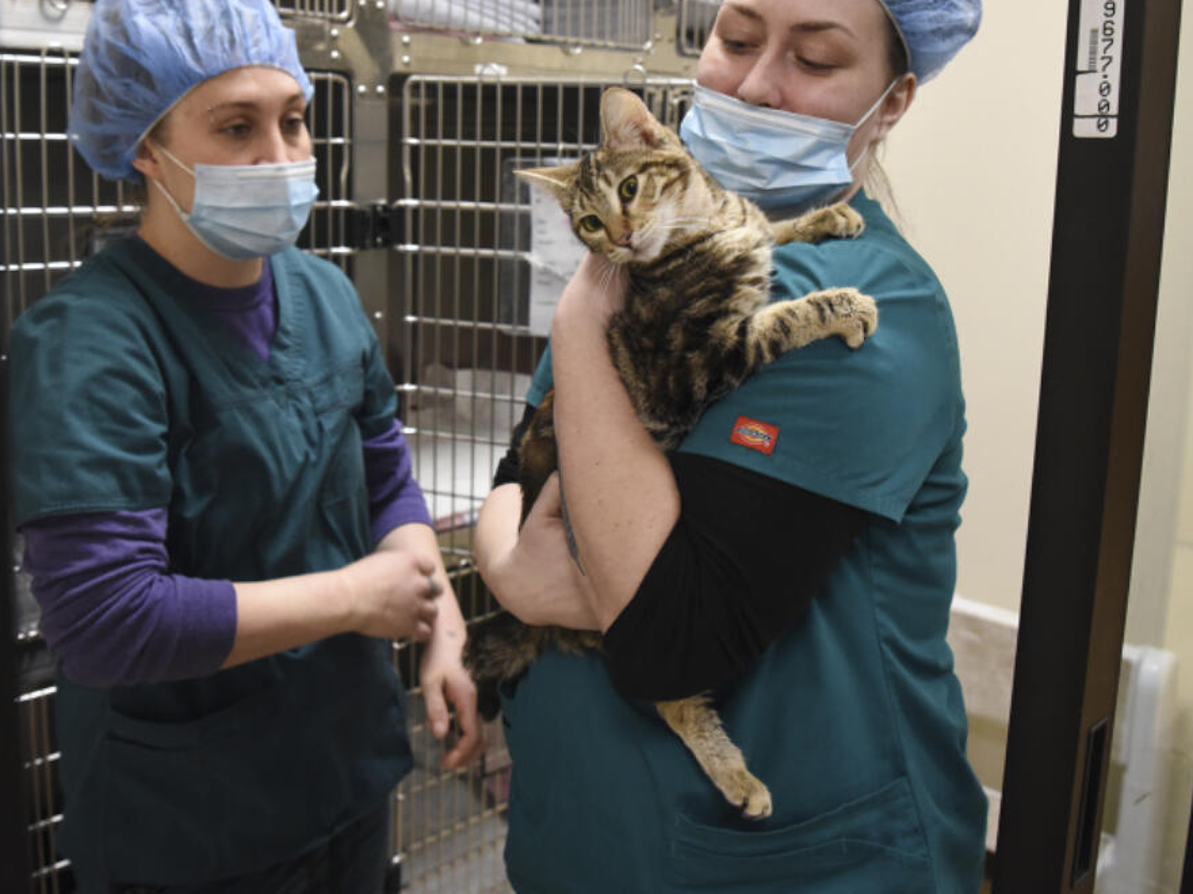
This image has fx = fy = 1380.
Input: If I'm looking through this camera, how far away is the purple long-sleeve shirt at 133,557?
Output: 112.8cm
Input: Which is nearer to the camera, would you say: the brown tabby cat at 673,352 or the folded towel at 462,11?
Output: the brown tabby cat
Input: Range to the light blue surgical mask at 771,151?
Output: 109.2cm
